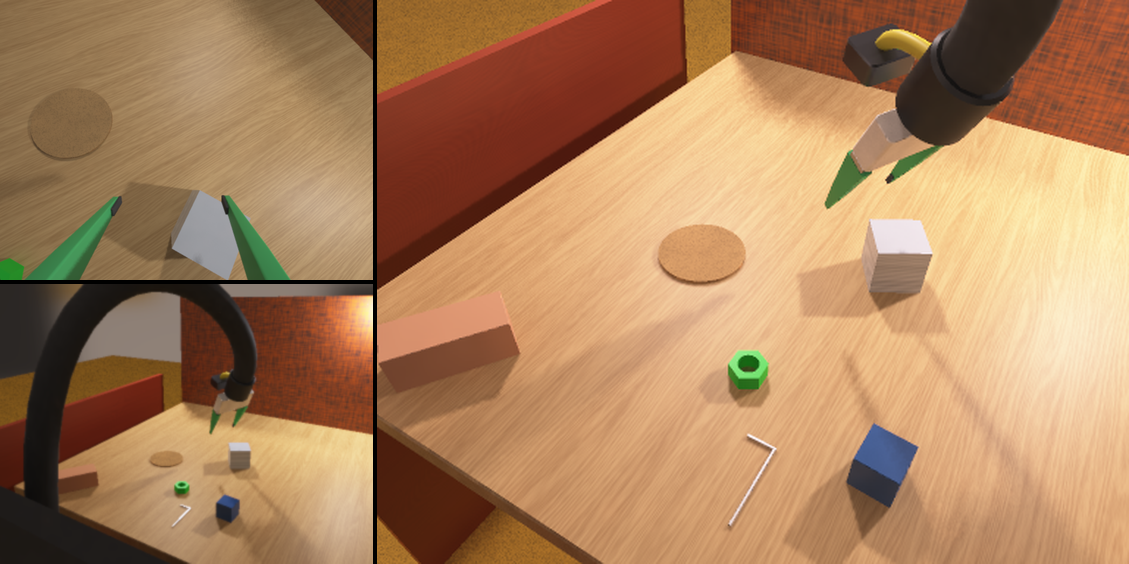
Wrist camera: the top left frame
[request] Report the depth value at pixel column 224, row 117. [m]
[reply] 0.254m
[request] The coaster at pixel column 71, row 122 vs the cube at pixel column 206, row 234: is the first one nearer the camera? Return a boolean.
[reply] false
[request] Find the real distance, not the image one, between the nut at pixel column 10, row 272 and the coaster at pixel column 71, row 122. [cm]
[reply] 16.2cm
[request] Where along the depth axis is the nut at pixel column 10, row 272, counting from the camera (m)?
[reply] 0.169m
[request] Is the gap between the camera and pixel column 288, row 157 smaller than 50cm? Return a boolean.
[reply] true
